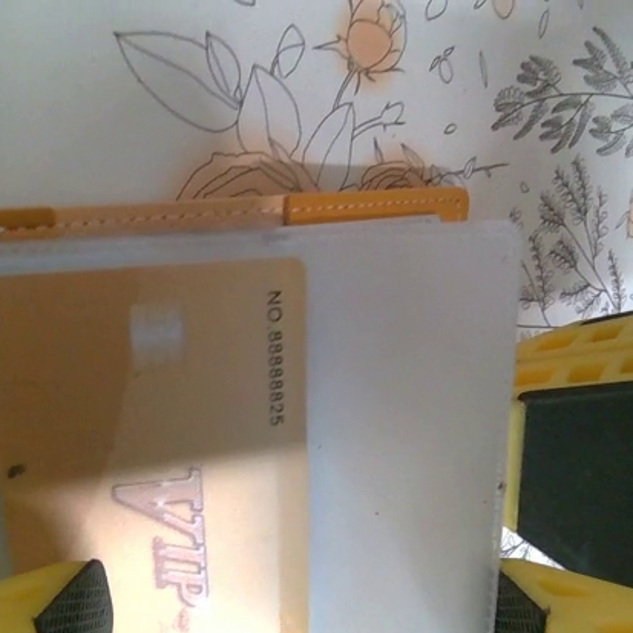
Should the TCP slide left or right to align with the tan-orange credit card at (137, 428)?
left
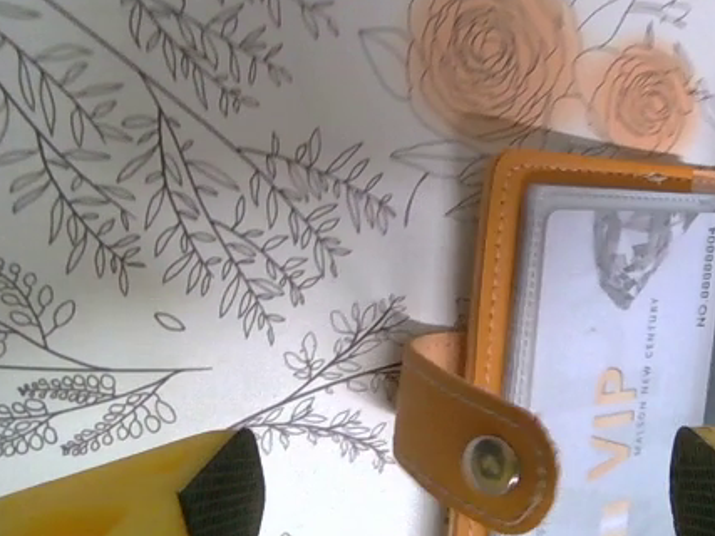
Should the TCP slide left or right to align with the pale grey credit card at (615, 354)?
right
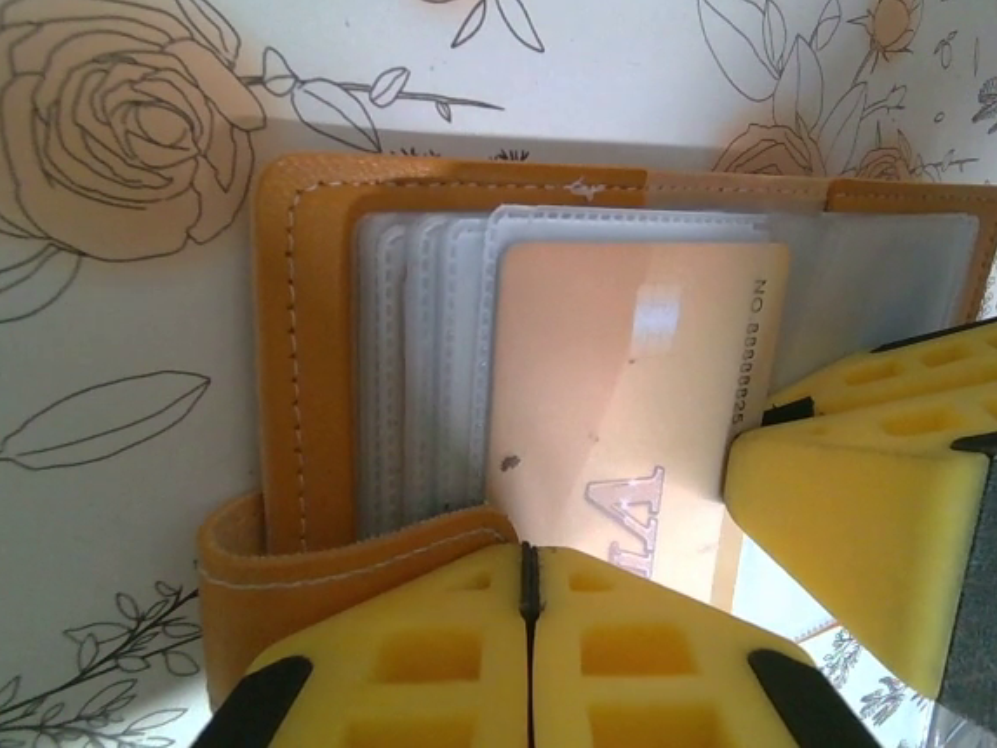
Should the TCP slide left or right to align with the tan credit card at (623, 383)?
right
